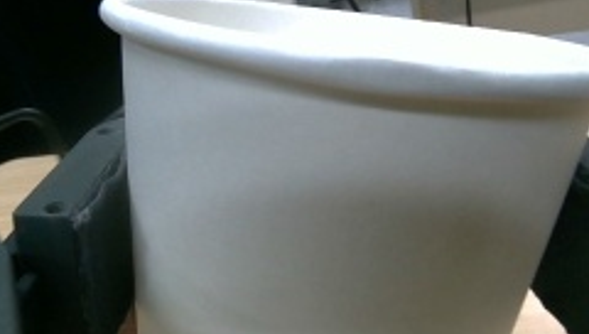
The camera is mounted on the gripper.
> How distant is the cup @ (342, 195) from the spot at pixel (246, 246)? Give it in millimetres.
13 millimetres
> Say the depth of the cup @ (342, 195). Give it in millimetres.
56 millimetres
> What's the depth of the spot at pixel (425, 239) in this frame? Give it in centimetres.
5.9 centimetres
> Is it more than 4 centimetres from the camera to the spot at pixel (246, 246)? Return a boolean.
true
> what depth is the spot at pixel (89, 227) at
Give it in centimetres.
6.9 centimetres
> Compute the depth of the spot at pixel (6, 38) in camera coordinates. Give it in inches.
49.1 inches
